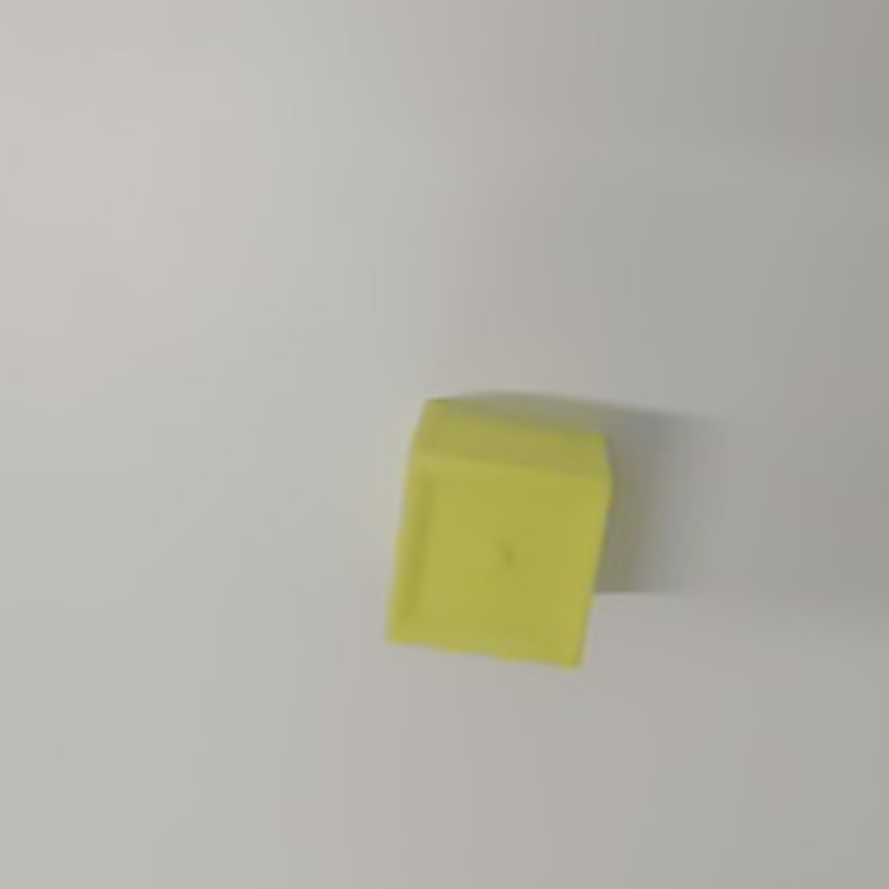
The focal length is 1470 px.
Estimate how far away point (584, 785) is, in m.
0.467
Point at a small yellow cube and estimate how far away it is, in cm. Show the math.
Pixel: (502, 534)
Edges: (402, 515), (604, 545)
Apparent span = √((604 - 402)² + (545 - 515)²) = 204 px
Real span ≈ 5.3 cm
Distance = focal length · real span / apparent span = 1470 · 5.3 / 204 = 38.2 cm
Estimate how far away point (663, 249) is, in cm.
41.6
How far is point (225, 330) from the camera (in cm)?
42.5
